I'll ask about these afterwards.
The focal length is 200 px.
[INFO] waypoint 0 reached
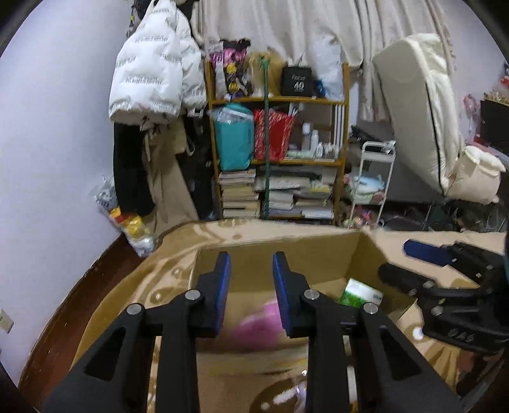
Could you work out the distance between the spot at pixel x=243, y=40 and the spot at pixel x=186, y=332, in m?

roughly 1.102 metres

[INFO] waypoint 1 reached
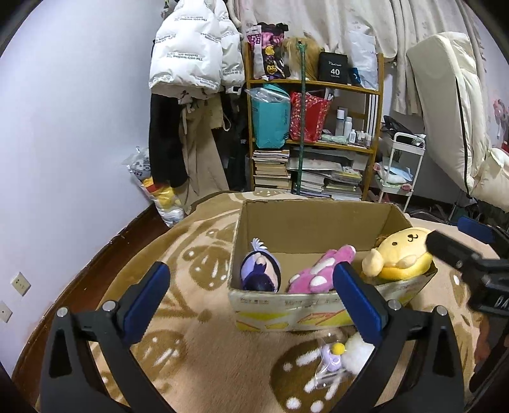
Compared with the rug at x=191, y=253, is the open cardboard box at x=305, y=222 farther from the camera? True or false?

false

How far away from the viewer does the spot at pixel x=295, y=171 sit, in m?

roughly 1.101 metres

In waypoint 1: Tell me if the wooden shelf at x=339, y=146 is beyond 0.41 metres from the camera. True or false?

true

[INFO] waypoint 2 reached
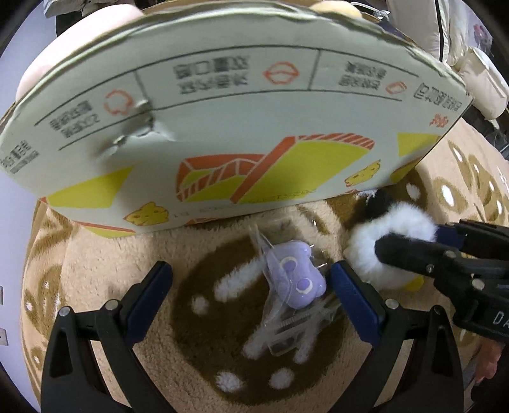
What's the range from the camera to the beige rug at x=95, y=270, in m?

roughly 0.099 metres

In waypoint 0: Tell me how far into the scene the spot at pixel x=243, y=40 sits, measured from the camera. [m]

roughly 0.715 metres

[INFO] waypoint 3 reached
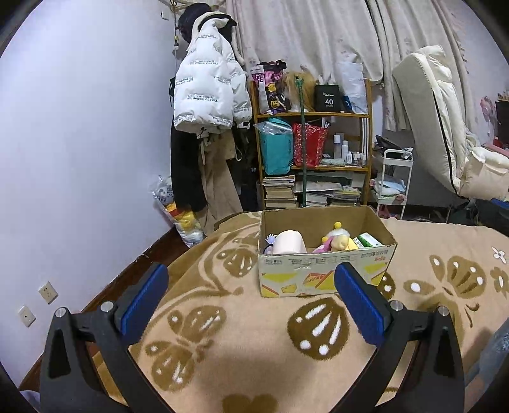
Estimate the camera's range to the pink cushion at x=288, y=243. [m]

roughly 0.294 metres

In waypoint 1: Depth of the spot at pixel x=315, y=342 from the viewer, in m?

roughly 0.199 metres

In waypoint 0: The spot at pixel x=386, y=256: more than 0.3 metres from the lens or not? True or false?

false

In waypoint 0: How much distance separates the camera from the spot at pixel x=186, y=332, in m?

roughly 0.056 metres

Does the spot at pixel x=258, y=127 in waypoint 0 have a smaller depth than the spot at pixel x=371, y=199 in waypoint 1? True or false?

true

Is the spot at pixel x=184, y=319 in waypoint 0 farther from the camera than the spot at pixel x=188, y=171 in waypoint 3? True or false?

false

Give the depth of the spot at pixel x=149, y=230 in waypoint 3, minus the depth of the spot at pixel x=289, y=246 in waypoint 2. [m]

1.027 metres

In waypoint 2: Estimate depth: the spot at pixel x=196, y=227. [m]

roughly 0.115 metres

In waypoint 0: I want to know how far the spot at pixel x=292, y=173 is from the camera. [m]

roughly 1.072 metres

